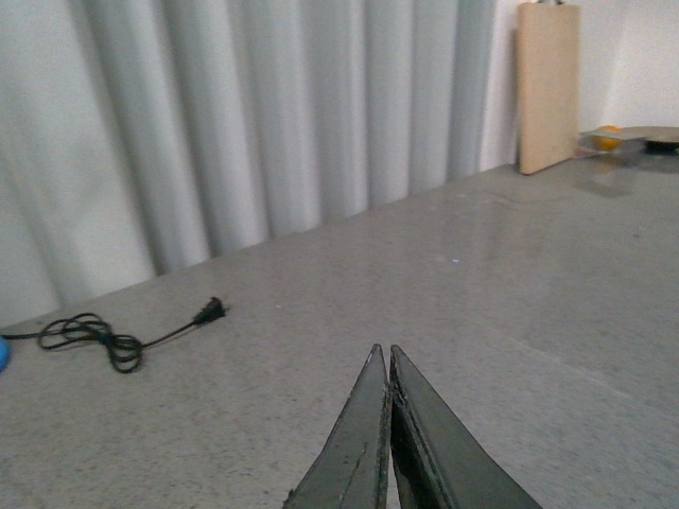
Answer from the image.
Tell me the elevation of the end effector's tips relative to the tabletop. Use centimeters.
roughly 23.2 cm
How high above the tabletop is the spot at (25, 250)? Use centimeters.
roughly 9.4 cm
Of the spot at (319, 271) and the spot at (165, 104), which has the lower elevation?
the spot at (319, 271)
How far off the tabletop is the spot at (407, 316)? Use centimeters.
roughly 0.0 cm
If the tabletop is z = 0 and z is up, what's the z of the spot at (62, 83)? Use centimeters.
roughly 29.0 cm
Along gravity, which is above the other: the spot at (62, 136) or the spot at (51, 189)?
the spot at (62, 136)
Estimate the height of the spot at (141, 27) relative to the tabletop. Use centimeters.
roughly 35.1 cm
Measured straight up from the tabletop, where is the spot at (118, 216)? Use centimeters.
roughly 11.3 cm
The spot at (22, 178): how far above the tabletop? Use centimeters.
roughly 18.3 cm
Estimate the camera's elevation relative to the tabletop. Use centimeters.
roughly 29.5 cm
